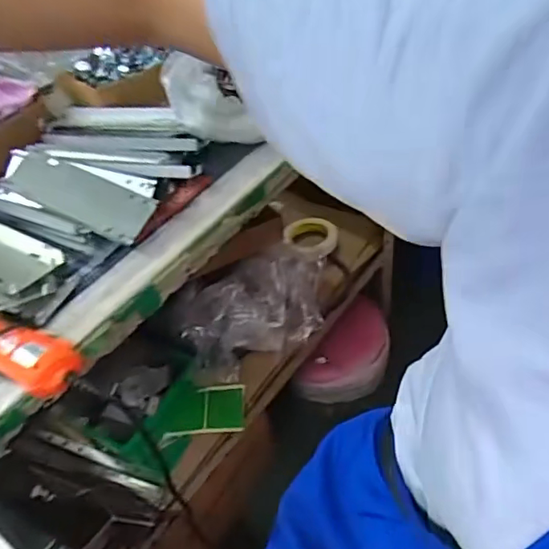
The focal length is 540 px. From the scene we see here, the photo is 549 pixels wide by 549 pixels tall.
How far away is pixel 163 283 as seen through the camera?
60.6cm

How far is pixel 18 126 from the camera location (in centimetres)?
71.5

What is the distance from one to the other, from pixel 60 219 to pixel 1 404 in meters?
0.21

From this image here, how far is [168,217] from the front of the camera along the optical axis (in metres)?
0.67

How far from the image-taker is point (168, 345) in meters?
0.90

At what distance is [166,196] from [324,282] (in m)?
0.43

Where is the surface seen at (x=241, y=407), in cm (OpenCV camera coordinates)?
(-5.4, 22.6, 92.5)

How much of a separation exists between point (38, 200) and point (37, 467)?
0.44 meters

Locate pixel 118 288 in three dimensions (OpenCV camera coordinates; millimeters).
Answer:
(-160, 15, 581)

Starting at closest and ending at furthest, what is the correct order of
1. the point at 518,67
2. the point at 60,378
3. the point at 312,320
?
the point at 518,67 < the point at 60,378 < the point at 312,320

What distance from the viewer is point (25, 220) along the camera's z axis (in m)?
0.63

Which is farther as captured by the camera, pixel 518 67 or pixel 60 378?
pixel 60 378

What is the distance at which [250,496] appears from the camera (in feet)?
4.17

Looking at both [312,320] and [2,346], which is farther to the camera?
[312,320]

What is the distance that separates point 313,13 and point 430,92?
63 millimetres

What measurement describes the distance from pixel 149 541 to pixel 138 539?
3.1cm

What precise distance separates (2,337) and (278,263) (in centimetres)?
55.9

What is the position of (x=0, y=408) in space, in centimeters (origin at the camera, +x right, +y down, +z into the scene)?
(-24.0, 11.9, 49.9)

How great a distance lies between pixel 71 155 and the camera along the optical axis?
707 millimetres

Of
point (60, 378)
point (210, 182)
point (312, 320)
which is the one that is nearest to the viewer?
point (60, 378)

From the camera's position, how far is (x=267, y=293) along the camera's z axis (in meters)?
0.95

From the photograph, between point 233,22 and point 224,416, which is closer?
point 233,22

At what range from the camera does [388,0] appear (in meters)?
0.18
